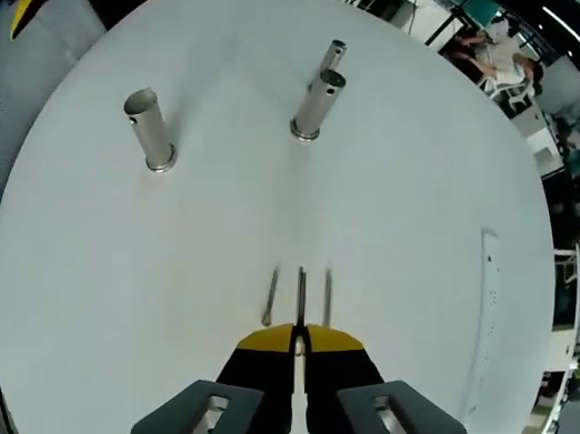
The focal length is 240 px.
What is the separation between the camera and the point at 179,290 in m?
0.137

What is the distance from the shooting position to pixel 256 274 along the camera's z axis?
0.154m

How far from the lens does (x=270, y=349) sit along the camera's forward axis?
0.082m

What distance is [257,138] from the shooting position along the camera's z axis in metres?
0.182

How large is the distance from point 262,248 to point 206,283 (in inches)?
1.79

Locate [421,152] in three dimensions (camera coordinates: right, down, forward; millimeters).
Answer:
(151, -75, 235)

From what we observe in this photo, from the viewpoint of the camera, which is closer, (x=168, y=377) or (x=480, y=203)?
(x=168, y=377)

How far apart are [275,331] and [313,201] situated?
107mm

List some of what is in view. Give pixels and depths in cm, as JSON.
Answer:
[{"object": "cotter pin", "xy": [301, 289], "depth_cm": 15.6}]

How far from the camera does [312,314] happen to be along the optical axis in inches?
6.15

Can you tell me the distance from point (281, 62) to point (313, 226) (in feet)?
0.593

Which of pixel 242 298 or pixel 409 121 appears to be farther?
pixel 409 121

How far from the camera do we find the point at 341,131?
207 mm

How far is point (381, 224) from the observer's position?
192 millimetres

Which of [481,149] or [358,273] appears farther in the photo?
[481,149]

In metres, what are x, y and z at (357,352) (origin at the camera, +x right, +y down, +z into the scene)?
(0.026, 0.052, 0.078)

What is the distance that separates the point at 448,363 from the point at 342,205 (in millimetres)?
211

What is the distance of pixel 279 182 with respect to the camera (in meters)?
0.176
